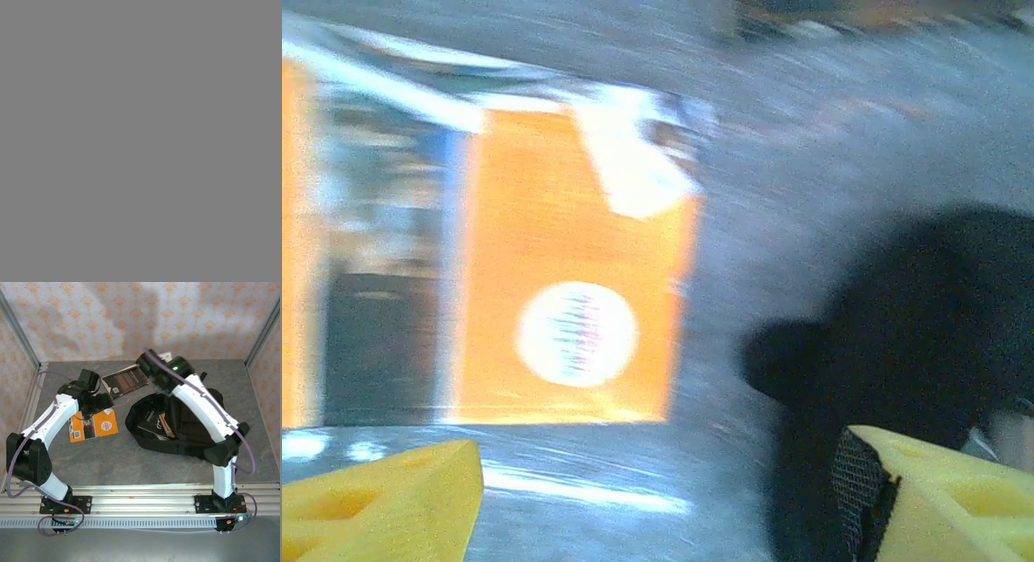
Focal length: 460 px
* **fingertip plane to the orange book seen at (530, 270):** 11.8 centimetres
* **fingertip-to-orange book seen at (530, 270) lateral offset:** left: 5.7 centimetres
